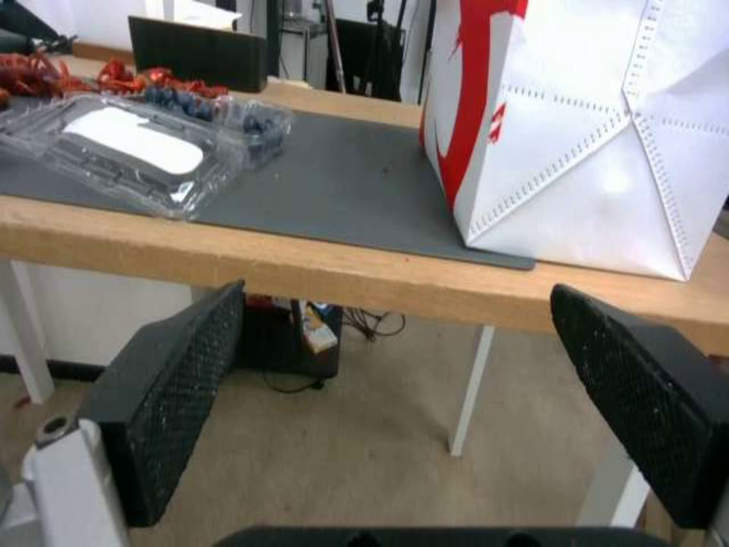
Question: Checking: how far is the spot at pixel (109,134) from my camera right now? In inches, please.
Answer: about 12.2 inches

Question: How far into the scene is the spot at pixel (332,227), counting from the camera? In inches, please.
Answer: about 11.5 inches

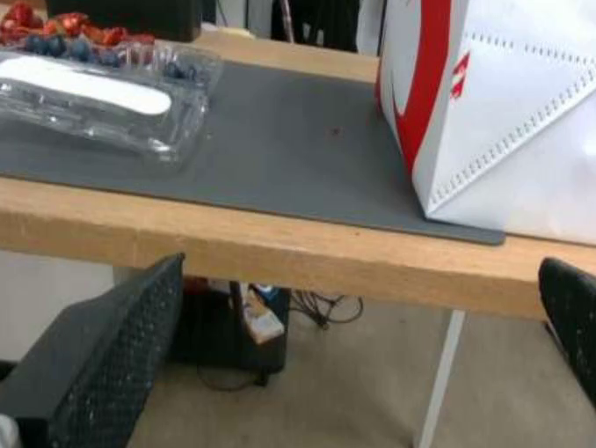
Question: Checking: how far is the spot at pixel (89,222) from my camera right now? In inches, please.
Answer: about 10.0 inches

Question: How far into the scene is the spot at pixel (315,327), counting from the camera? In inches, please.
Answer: about 59.1 inches

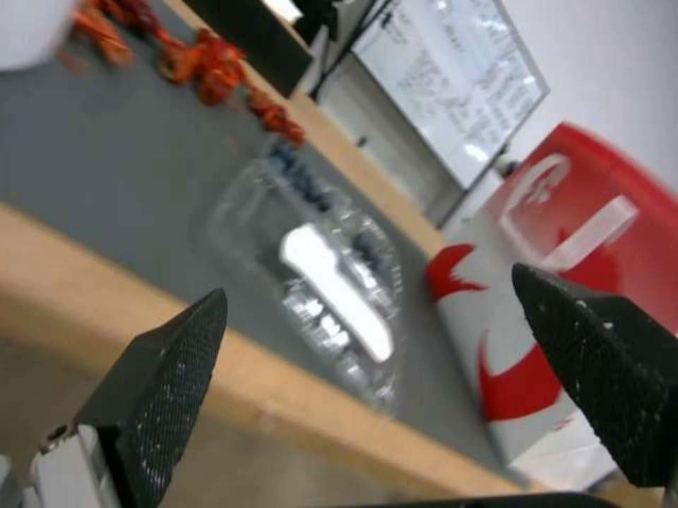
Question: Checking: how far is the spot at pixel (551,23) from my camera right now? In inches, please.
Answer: about 100.0 inches

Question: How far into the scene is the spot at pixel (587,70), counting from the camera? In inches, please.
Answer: about 107.3 inches

